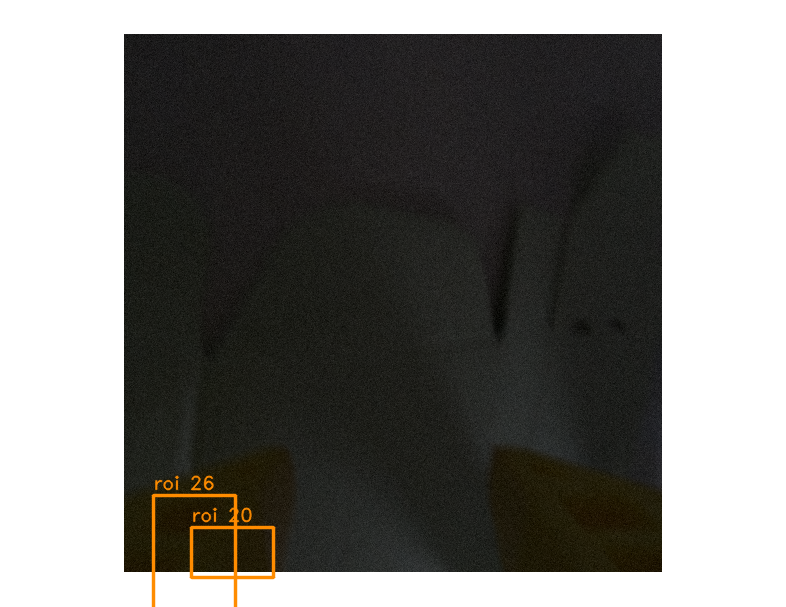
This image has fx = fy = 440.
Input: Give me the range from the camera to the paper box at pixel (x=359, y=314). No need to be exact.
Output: 5 in
